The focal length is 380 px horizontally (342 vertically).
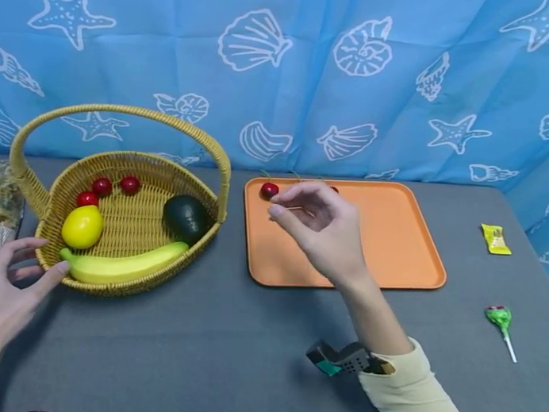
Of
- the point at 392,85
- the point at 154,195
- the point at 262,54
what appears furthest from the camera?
the point at 154,195

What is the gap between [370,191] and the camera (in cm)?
68.8

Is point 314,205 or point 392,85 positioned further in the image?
point 392,85

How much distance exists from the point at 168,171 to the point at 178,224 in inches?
4.20

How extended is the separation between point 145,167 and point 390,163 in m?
0.441

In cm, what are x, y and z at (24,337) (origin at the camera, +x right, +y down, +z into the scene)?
(-32.6, 19.2, 46.9)

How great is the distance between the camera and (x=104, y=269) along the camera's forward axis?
49.3 centimetres

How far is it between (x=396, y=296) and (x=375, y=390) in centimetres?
19.6

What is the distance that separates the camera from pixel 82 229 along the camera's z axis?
0.522 metres

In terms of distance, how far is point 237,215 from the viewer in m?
0.638

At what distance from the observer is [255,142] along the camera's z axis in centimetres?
63.4

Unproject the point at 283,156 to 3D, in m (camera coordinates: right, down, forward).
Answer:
(0.016, -0.098, 0.672)

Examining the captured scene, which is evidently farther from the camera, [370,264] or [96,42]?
[370,264]

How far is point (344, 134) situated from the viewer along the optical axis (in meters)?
0.622

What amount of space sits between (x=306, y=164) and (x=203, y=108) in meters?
0.237

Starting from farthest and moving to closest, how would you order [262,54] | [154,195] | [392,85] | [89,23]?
[154,195] > [392,85] > [262,54] > [89,23]

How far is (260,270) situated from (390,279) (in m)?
0.193

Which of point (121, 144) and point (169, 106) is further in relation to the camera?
point (121, 144)

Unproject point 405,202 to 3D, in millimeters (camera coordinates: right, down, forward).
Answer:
(224, -7, 690)

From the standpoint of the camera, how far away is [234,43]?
1.567 ft

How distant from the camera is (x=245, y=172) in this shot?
27.04 inches

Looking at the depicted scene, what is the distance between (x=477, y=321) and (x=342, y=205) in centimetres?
33.1

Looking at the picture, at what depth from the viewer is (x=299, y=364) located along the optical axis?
518 mm
